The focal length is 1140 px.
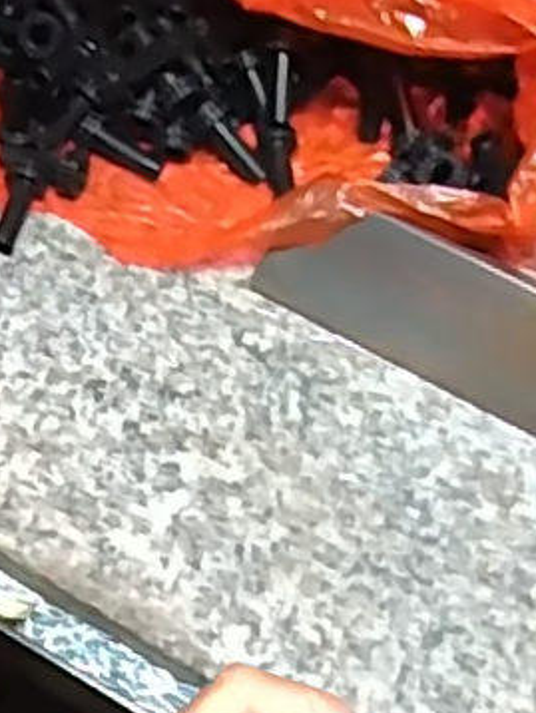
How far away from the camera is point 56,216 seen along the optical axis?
47.0 centimetres

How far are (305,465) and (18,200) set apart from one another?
0.527 feet

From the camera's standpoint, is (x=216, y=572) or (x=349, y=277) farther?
(x=349, y=277)

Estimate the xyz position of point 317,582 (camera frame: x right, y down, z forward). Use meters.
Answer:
(0.017, 0.080, 0.403)

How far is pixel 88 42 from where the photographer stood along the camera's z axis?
1.583 feet

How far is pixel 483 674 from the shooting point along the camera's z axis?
0.393 metres

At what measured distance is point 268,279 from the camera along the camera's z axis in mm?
462

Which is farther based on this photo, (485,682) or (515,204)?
(515,204)

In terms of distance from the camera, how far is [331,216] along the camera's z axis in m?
0.446

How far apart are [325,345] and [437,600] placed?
0.109m

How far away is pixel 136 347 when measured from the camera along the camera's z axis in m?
0.443

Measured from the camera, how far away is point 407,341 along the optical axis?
45.7 centimetres

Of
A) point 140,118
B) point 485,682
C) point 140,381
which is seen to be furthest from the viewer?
point 140,118

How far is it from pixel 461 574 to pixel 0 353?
0.190 metres

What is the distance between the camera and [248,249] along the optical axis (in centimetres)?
46.9

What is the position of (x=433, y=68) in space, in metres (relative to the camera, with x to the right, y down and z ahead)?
(0.071, -0.124, 0.506)

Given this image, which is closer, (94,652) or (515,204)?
(94,652)

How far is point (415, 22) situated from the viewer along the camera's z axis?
1.483 ft

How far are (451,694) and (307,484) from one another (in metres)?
0.088

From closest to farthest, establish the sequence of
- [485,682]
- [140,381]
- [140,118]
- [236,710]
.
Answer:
[236,710] → [485,682] → [140,381] → [140,118]

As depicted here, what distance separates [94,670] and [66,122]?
8.94 inches

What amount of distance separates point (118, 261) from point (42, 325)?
4.3cm

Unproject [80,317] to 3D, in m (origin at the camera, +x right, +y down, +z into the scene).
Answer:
(-0.074, -0.015, 0.446)
